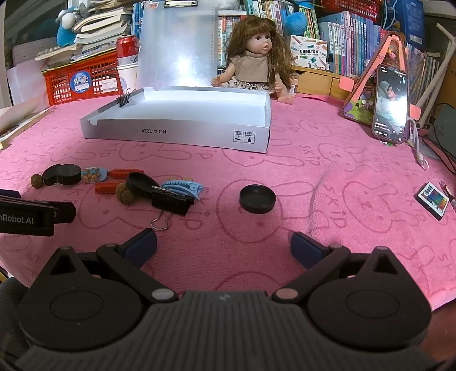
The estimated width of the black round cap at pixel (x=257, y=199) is 3.3 cm.
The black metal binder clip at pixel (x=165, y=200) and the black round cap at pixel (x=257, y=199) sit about 8.2 cm from each other.
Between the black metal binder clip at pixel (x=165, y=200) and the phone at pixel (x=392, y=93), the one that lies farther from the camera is the phone.
